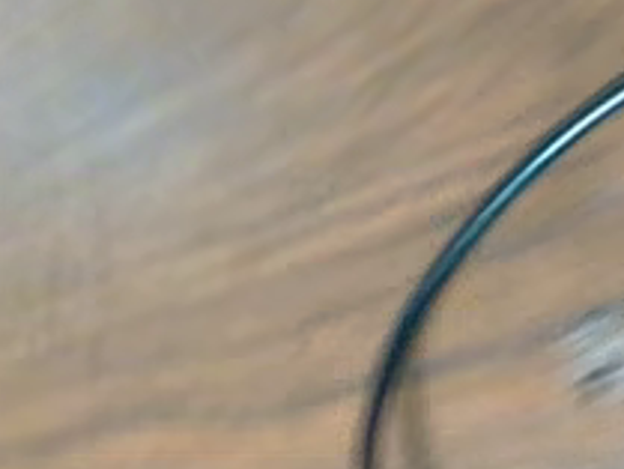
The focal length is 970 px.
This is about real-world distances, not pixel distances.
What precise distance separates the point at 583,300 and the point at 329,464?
0.070m

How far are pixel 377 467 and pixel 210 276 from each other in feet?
0.210

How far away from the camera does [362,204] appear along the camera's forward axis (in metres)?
0.205

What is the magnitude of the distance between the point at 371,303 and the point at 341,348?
1.3cm

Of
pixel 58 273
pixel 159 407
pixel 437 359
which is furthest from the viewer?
pixel 58 273

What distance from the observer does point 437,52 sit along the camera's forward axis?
19.4 cm

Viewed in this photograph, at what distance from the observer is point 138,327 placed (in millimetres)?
252

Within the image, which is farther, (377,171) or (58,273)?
(58,273)

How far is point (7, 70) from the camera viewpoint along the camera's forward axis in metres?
0.293

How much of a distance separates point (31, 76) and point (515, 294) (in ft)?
0.541

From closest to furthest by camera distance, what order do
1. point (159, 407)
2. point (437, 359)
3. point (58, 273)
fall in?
point (437, 359) → point (159, 407) → point (58, 273)

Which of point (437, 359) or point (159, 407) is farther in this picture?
point (159, 407)

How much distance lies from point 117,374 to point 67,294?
30mm

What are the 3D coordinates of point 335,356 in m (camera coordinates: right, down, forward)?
(0.006, 0.026, 0.208)

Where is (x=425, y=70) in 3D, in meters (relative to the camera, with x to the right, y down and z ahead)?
(0.023, -0.032, 0.195)

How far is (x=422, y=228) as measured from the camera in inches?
7.63

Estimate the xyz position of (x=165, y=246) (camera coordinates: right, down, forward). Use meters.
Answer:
(-0.034, 0.003, 0.246)

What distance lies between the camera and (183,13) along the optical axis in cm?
24.4

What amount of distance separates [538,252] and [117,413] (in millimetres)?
129

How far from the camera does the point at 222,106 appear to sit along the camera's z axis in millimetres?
235

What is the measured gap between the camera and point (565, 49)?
0.174 meters

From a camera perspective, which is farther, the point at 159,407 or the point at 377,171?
the point at 159,407

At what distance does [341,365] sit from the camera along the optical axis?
8.13 inches
